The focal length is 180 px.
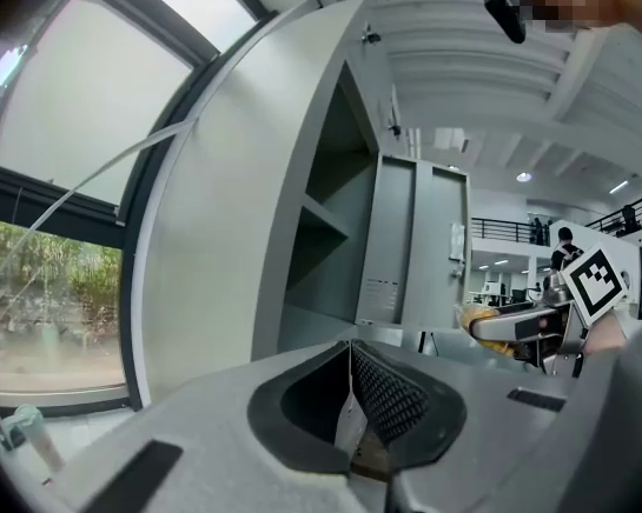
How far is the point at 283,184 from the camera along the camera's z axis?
139 millimetres

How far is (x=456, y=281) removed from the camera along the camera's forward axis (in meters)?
0.35

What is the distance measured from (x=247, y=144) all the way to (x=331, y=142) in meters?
0.30

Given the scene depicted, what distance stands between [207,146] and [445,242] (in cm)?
52.2

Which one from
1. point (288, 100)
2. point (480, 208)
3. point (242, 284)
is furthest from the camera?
point (480, 208)

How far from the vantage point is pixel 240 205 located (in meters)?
0.16

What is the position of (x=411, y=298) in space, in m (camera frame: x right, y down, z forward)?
(0.193, 0.091, 0.347)

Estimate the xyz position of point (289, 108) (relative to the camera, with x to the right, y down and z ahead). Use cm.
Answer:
(-3.8, -15.8, 15.8)

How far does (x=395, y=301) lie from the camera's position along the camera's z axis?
36.2 cm

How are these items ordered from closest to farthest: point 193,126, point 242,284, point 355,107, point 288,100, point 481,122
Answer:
point 242,284, point 288,100, point 355,107, point 193,126, point 481,122

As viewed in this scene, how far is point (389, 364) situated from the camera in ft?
0.24

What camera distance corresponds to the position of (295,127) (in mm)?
146

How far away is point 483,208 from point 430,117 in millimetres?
5407

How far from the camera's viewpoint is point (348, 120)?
31.6cm

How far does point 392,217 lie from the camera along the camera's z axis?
38.5 centimetres

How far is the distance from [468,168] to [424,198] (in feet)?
19.31

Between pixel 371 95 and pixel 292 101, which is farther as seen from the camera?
pixel 371 95

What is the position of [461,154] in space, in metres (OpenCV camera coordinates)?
(3.735, -2.801, 3.551)

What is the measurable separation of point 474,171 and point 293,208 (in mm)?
6353

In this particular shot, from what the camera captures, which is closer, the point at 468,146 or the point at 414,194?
the point at 414,194

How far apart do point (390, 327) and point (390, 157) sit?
40.8 cm

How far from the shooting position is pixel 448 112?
1130 millimetres

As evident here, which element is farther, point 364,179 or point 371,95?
point 364,179
